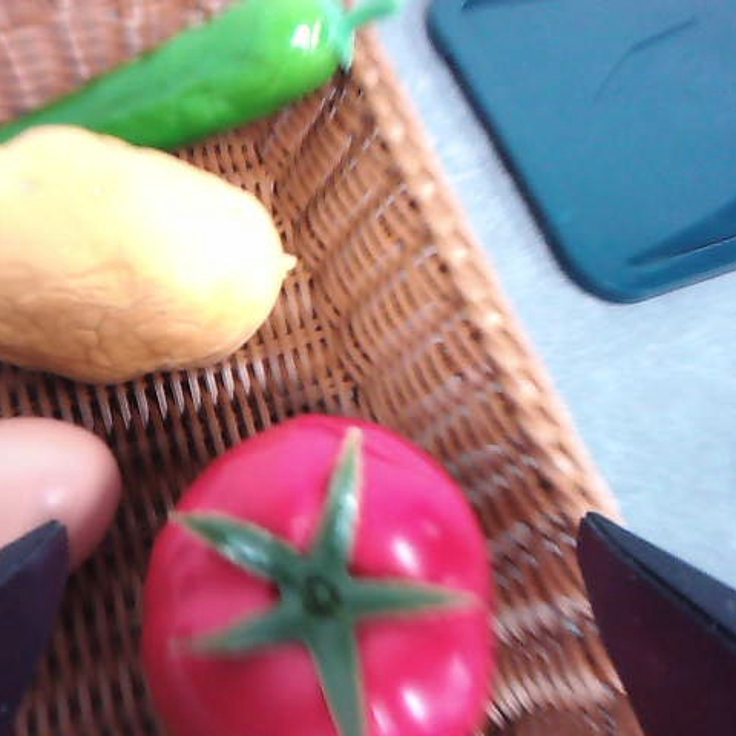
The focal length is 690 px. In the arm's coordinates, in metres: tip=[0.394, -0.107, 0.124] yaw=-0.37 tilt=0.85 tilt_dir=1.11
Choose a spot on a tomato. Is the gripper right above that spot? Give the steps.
Tomato: pixel (324, 589)
Spot straight below the gripper: (324, 554)
Offset right in the picture ~ -0.001 m
Offset up in the picture ~ -0.007 m
Picture right, in the arm's axes = (cos(yaw), sin(yaw)) = (cos(-0.37), sin(-0.37)) = (0.932, -0.362)
Picture up, in the arm's axes = (-sin(yaw), cos(yaw)) = (0.362, 0.932)
Move = offset right * picture right + offset up * picture up = -0.001 * (0.932, -0.362) + (-0.007) * (0.362, 0.932) = (-0.003, -0.006) m
New position = tip + move = (0.394, -0.107) + (-0.003, -0.006) = (0.391, -0.113) m
Length of the move = sqrt((-0.003)**2 + (-0.006)**2) = 0.007 m
Lined up (within 0.02 m)? 0.007 < 0.02, so yes
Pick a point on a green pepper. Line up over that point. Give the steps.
Green pepper: pixel (190, 78)
Spot straight below the gripper: (324, 554)
Offset right in the picture ~ -0.038 m
Offset up in the picture ~ 0.142 m
Picture right, in the arm's axes = (cos(yaw), sin(yaw)) = (cos(-0.37), sin(-0.37)) = (0.932, -0.362)
Picture up, in the arm's axes = (-sin(yaw), cos(yaw)) = (0.362, 0.932)
Move = offset right * picture right + offset up * picture up = -0.038 * (0.932, -0.362) + 0.142 * (0.362, 0.932) = (0.016, 0.146) m
New position = tip + move = (0.394, -0.107) + (0.016, 0.146) = (0.410, 0.039) m
Length of the move = sqrt(0.016**2 + 0.146**2) = 0.147 m
Lined up to begin with (within 0.02 m)? 0.147 >= 0.02, so no
